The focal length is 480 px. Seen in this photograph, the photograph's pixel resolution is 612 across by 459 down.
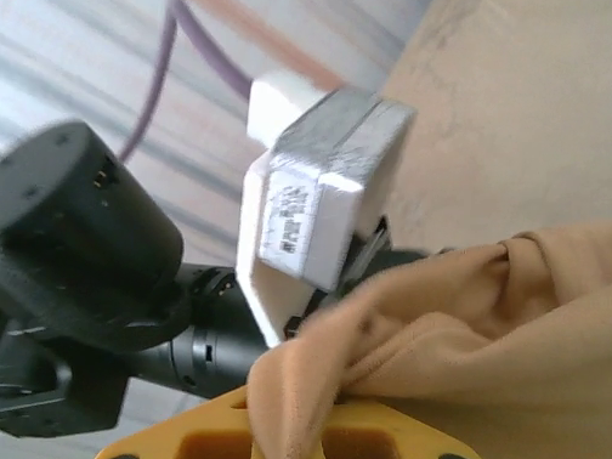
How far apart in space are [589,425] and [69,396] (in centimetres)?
18.3

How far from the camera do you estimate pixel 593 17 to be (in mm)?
444

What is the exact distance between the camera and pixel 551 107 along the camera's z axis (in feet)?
1.433

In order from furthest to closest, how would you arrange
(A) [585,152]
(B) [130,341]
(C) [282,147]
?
(A) [585,152], (B) [130,341], (C) [282,147]

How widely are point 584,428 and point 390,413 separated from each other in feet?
0.231

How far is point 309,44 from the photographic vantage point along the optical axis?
2.387ft

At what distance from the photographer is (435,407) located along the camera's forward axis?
0.325 ft

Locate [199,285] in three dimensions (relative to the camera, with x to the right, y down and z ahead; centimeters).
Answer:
(-4.4, 2.3, 19.6)

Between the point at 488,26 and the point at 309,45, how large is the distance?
0.876ft

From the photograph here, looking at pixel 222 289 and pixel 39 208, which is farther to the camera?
pixel 222 289

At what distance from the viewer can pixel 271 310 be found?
148 millimetres

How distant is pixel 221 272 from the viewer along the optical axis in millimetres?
205

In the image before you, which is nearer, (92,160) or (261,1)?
(92,160)

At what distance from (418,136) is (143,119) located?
14.90 inches

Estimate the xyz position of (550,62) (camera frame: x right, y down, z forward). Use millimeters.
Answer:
(233, -160, 463)

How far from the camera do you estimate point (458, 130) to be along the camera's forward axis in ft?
1.742

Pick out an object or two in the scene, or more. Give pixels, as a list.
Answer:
- fabric (556,340)

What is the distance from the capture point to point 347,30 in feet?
2.435
